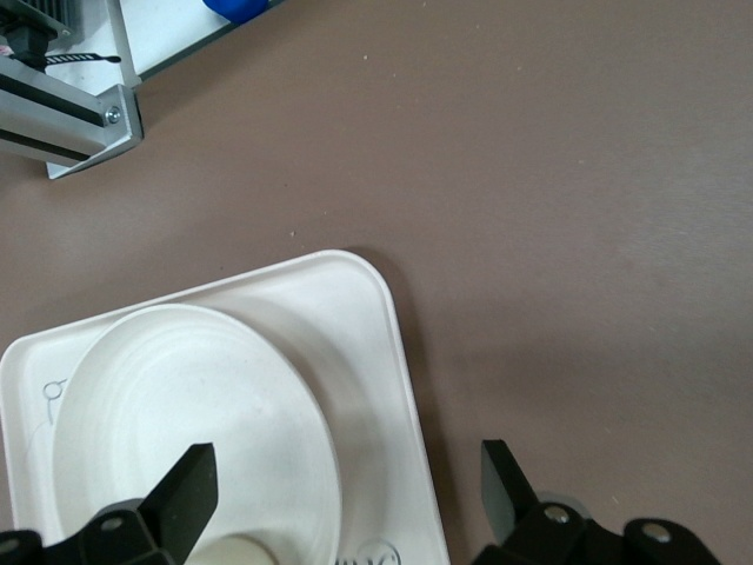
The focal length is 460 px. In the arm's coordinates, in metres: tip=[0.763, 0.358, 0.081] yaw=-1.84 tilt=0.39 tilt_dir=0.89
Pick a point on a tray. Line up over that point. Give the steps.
Tray: at (322, 306)
Where the gripper would land: (409, 404)
Gap right in the image ~ -0.050 m
Gap up in the image ~ 0.052 m
Image right, in the arm's axes = (cos(yaw), sin(yaw)) = (cos(-1.84), sin(-1.84)) = (-0.266, -0.964)
Image up, in the arm's axes = (-sin(yaw), cos(yaw)) = (0.964, -0.266)
Move = gap right * image right + gap up * image up = -0.050 * (-0.266, -0.964) + 0.052 * (0.964, -0.266) = (0.063, 0.034) m
Target = tip + move = (0.763, 0.358) + (0.063, 0.034) = (0.826, 0.392) m
Distance to move = sqrt(0.063**2 + 0.034**2) = 0.072 m
Already lined up (within 0.02 m)? 0.072 >= 0.02, so no
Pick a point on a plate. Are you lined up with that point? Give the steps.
Plate: at (179, 376)
Where the gripper would land: (409, 404)
Gap right in the image ~ -0.149 m
Gap up in the image ~ 0.009 m
Image right, in the arm's axes = (cos(yaw), sin(yaw)) = (cos(-1.84), sin(-1.84)) = (-0.266, -0.964)
Image up, in the arm's axes = (-sin(yaw), cos(yaw)) = (0.964, -0.266)
Move = gap right * image right + gap up * image up = -0.149 * (-0.266, -0.964) + 0.009 * (0.964, -0.266) = (0.048, 0.141) m
Target = tip + move = (0.763, 0.358) + (0.048, 0.141) = (0.811, 0.499) m
Distance to move = sqrt(0.048**2 + 0.141**2) = 0.149 m
Lined up (within 0.02 m)? 0.149 >= 0.02, so no
